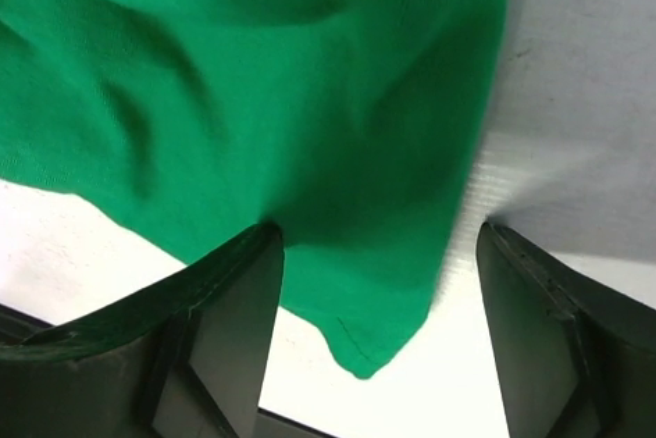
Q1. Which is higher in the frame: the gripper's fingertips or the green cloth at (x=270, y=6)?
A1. In the frame, the green cloth at (x=270, y=6) appears higher than the gripper's fingertips.

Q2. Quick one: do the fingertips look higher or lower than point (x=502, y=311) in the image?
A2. In the image, the fingertips appear higher than point (x=502, y=311).

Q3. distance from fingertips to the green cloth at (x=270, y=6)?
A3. Estimated at 0.069 m.

